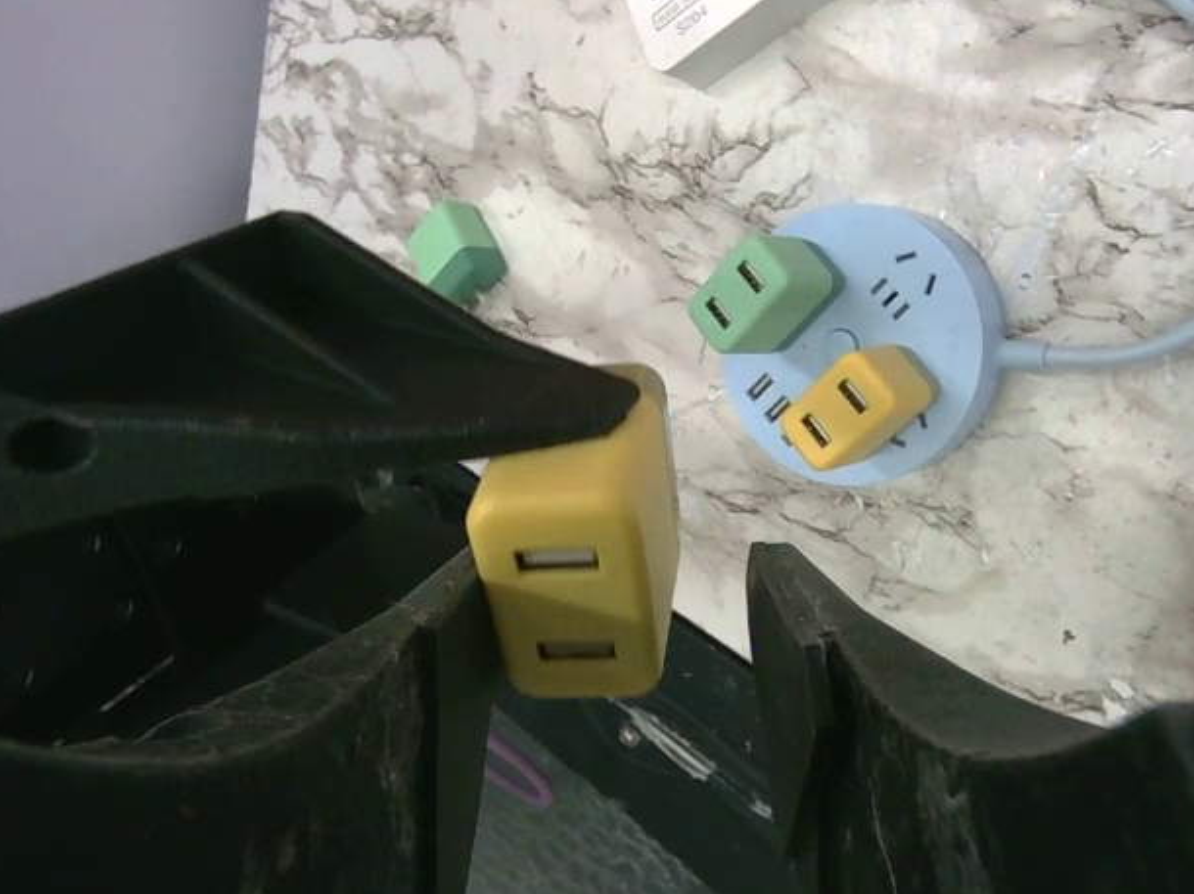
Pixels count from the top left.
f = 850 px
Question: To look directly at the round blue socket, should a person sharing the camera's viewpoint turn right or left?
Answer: right

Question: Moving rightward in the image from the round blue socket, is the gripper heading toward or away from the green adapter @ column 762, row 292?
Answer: away from

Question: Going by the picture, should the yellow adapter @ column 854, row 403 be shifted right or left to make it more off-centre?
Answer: right

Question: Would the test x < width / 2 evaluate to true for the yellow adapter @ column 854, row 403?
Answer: no

